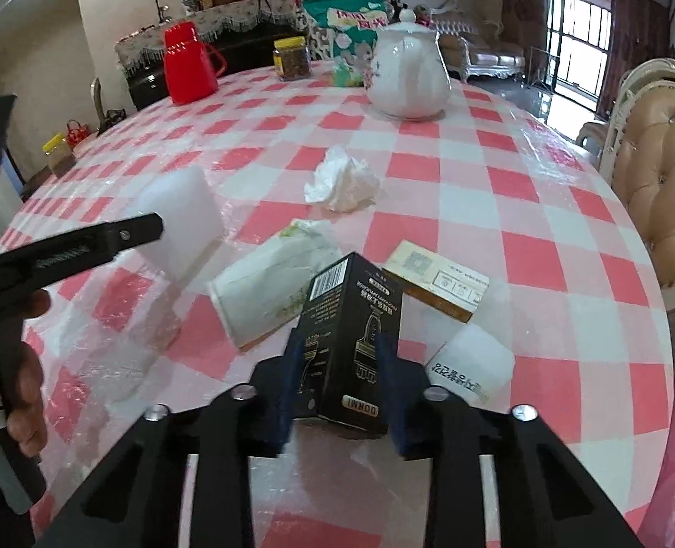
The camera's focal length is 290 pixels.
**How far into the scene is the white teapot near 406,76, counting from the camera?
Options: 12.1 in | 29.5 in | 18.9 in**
12.1 in

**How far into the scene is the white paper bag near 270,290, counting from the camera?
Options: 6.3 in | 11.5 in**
6.3 in

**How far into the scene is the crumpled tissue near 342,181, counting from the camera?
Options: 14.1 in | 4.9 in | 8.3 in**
8.3 in

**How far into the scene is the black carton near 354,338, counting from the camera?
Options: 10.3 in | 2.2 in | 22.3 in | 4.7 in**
4.7 in

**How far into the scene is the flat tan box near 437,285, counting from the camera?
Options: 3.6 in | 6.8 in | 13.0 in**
6.8 in

